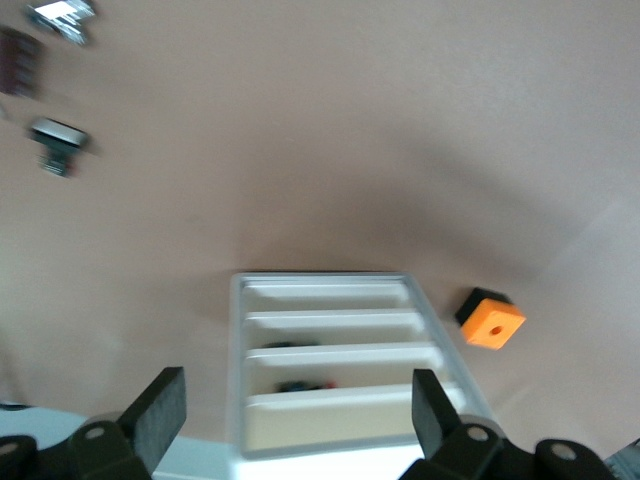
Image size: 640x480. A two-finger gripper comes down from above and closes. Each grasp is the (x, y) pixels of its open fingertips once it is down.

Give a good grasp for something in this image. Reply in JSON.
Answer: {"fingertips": [[23, 127], [97, 150]]}

